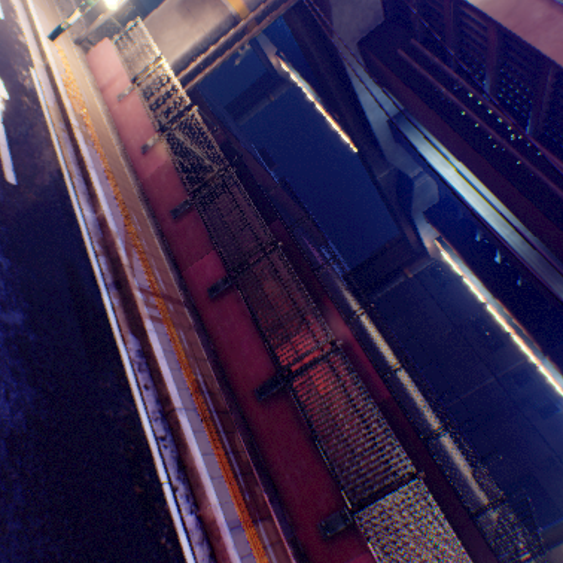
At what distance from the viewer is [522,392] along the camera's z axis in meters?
48.4

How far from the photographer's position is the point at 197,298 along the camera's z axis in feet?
33.2

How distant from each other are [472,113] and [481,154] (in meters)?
1.27

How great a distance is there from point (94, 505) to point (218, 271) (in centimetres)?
560

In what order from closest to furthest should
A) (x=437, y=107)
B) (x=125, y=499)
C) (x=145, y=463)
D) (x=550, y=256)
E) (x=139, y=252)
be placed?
(x=125, y=499)
(x=145, y=463)
(x=139, y=252)
(x=437, y=107)
(x=550, y=256)

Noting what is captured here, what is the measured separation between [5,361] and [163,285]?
439 cm

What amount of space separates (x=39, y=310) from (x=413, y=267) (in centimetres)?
3836

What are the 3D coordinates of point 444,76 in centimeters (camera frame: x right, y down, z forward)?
(527, -674, 1544)

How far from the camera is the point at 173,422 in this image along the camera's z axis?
23.6 ft

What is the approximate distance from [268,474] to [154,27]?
14.7 m

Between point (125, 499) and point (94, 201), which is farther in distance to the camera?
point (94, 201)

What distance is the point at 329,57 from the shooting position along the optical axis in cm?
1884

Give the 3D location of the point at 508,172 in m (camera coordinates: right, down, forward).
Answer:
(6.39, -3.19, 13.97)

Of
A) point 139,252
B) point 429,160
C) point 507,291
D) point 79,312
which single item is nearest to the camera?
point 79,312

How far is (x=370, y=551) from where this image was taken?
7.82 meters

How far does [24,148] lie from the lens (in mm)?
8050

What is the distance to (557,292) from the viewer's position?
699 inches

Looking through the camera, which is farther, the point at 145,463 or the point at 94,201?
the point at 94,201

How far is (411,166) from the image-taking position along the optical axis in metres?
26.4

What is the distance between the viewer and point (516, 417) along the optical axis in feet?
157

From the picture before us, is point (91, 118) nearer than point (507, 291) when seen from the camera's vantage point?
Yes

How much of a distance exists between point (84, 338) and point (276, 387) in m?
3.68

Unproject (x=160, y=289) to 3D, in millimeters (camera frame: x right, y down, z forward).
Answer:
(-2383, 130, 9130)
